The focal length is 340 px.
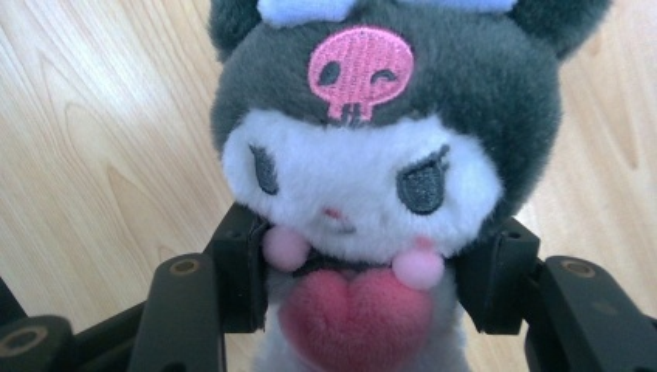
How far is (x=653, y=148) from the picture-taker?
0.197m

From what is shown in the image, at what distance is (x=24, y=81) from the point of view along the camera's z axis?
0.195m

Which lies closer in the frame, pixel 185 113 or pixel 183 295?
pixel 183 295

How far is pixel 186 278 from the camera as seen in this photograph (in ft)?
0.217

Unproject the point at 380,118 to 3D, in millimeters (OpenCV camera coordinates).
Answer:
(10, -12, 62)

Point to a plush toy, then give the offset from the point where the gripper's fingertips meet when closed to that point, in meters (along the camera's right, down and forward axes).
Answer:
(364, 169), offset (-0.002, -0.010, -0.047)

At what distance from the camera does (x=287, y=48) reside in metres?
0.063

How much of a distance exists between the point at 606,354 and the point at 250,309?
0.210 feet

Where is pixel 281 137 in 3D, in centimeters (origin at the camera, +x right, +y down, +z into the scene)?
(-0.9, -1.0, 6.7)

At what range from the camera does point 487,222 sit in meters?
0.070

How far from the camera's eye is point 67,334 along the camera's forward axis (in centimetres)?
5.7

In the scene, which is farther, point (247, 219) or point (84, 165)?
point (84, 165)

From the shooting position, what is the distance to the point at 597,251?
0.208 meters

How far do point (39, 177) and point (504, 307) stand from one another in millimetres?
254

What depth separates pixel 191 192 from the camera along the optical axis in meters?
0.205

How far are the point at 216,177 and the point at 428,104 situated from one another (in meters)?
0.166

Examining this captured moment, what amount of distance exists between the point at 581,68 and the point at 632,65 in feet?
0.092
